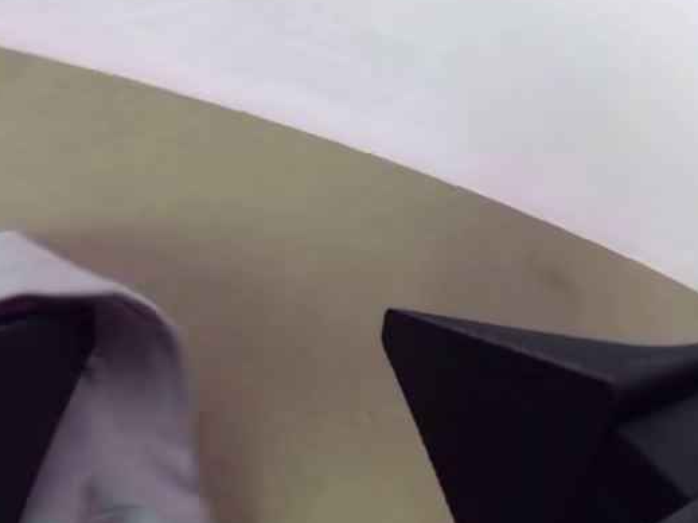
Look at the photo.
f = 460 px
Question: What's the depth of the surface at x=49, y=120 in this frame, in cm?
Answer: 15.7

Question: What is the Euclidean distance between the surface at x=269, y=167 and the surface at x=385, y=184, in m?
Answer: 0.058

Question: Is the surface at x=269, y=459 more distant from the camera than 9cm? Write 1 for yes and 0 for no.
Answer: 1

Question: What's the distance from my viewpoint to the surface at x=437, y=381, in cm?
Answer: 9.2

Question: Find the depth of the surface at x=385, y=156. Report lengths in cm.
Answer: 24.5

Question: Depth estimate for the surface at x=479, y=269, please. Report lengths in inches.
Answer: 8.7

